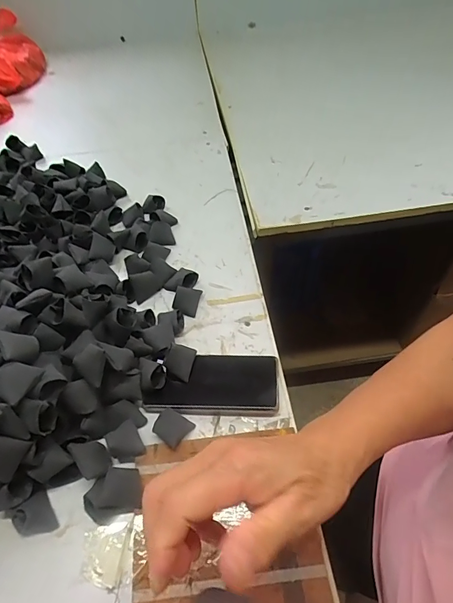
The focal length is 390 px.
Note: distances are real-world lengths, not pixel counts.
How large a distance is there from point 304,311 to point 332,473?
865 millimetres

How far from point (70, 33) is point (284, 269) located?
0.898 meters

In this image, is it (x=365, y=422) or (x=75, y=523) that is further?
(x=75, y=523)

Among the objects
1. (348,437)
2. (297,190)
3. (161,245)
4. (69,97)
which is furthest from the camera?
(69,97)

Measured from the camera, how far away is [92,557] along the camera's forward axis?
0.385m

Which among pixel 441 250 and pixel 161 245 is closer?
pixel 161 245

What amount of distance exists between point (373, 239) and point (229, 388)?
533 millimetres

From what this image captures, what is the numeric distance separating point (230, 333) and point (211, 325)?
0.029 metres

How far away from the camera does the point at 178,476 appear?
212 millimetres

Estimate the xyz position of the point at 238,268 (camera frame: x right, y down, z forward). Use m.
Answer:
(0.018, -0.050, 0.599)

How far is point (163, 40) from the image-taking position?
1.062 metres

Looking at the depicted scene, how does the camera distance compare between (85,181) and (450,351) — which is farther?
(85,181)

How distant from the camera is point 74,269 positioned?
537 millimetres

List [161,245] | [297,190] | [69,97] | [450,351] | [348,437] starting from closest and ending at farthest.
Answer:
[348,437] → [450,351] → [161,245] → [297,190] → [69,97]

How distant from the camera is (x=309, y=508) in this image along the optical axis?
0.197 metres

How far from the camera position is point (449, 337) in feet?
1.063

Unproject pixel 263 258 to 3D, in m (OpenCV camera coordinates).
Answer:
(0.087, -0.099, 0.916)

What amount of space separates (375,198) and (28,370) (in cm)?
87.9

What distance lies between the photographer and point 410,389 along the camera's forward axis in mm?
287

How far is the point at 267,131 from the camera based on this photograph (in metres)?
0.736

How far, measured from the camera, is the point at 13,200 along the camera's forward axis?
0.671 metres

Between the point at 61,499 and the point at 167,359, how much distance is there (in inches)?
7.27

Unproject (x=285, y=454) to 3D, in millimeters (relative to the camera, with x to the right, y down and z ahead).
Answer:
(32, 82, 211)
